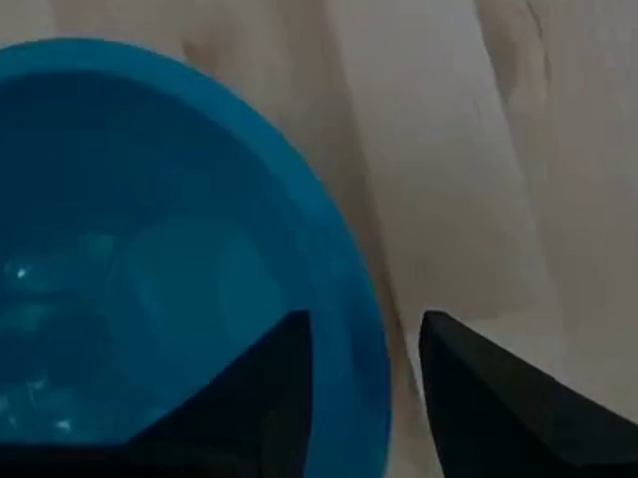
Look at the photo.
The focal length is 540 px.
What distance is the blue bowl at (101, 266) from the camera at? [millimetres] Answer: 175
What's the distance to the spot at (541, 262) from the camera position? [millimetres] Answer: 157
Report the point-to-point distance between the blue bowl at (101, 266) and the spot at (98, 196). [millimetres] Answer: 26
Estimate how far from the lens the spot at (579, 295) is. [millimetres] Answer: 155
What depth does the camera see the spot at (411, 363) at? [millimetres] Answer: 172
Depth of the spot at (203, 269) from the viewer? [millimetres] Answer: 174
